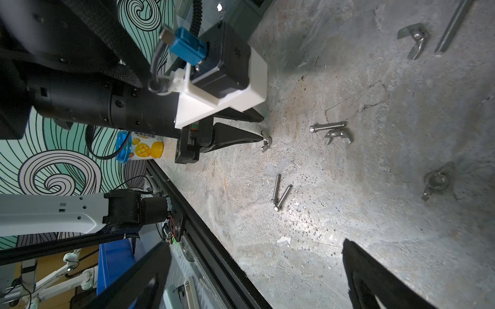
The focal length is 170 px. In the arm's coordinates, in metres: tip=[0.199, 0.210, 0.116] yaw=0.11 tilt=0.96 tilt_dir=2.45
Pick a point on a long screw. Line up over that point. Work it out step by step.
Long screw: at (453, 27)
Spot straight below the gripper: (333, 221)
Error right in the image ~ 0.097 m
Error up in the image ~ 0.139 m
Image right, in the arm's axes = (cos(yaw), sin(yaw)) = (cos(0.11), sin(0.11)) = (0.994, 0.110)
Image up, in the arm's axes = (-sin(yaw), cos(yaw)) = (-0.110, 0.994)
Move = error right * image right + error up * image up = 0.097 * (0.994, 0.110) + 0.139 * (-0.110, 0.994) = (0.081, 0.149) m
Goal = tip + move = (0.199, 0.210) + (0.081, 0.149) = (0.280, 0.359) m
Distance to move = sqrt(0.081**2 + 0.149**2) = 0.170 m
Lined up to begin with (within 0.02 m)? 0.170 >= 0.02, so no
